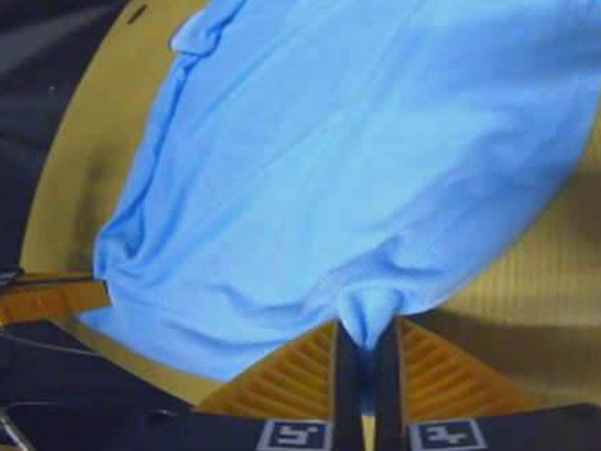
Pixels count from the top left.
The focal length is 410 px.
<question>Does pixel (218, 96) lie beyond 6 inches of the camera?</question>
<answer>yes</answer>
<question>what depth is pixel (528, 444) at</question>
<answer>Somewhere near 2.3 inches.</answer>
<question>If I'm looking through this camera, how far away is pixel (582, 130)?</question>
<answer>I'd estimate 5.8 inches.</answer>
